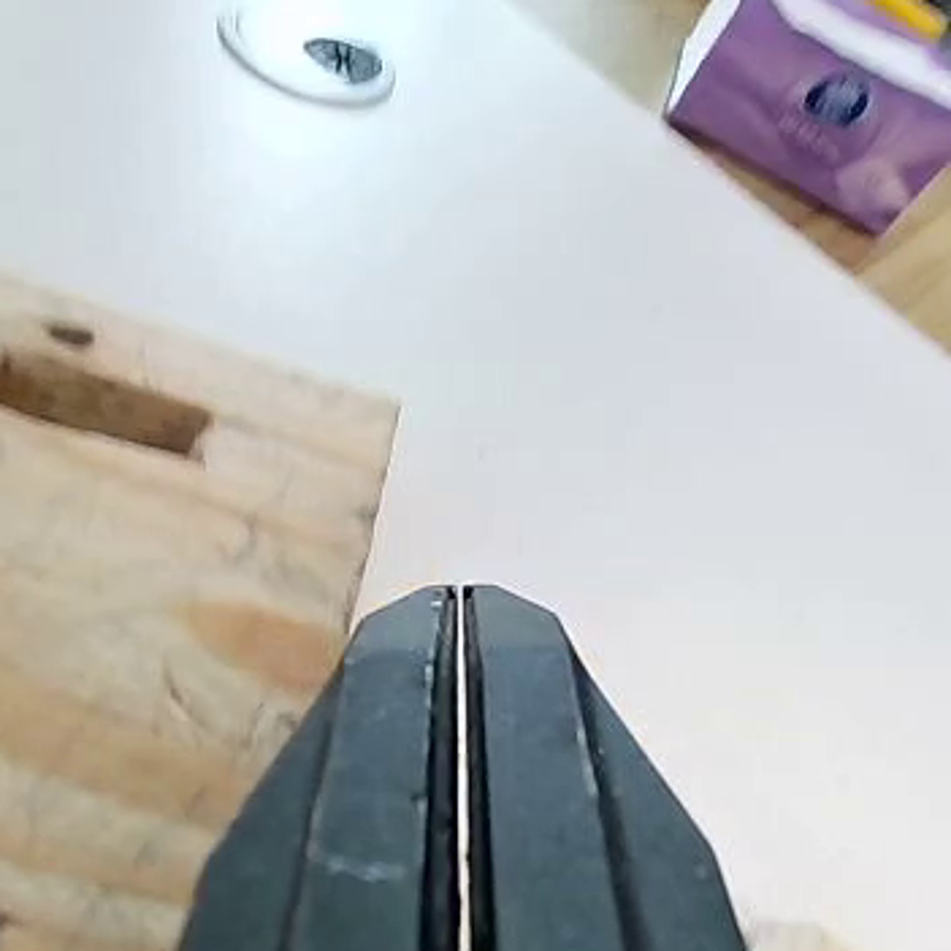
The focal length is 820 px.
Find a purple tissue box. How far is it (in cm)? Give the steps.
Position in the image: (800, 82)
Endpoints: (782, 180), (877, 9)
Size in pixels = √((877 - 782)² + (180 - 9)²) = 196 px
Real size ≈ 8.9 cm
Depth = focal length × real size / size in pixels = 820 × 8.9 / 196 = 37.2 cm
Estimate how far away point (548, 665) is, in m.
0.08
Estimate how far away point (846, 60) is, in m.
0.35
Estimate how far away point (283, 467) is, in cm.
13.3
